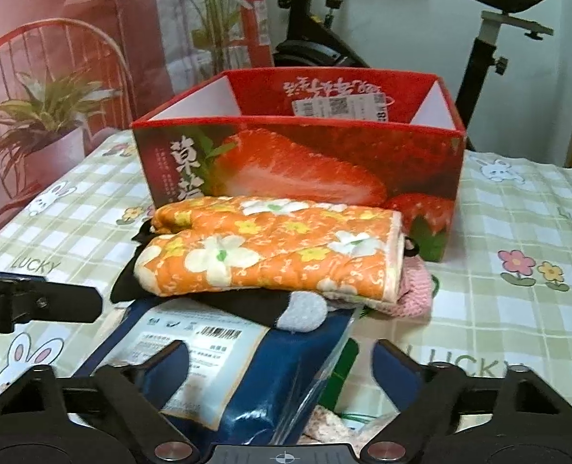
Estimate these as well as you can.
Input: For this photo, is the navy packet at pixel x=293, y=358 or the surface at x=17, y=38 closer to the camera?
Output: the navy packet at pixel x=293, y=358
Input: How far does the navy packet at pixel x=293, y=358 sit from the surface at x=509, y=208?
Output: 35.2 cm
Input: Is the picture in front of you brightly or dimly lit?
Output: Brightly lit.
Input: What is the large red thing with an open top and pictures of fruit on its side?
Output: It is an open cardboard box printed with strawberries.
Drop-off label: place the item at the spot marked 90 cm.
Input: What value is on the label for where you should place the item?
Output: 90 cm.
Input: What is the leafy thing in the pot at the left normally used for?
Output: It is a plant, normally used for decoration.
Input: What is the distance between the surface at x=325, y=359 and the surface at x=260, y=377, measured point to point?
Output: 3.7 cm
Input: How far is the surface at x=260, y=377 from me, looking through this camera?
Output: 16.4 cm
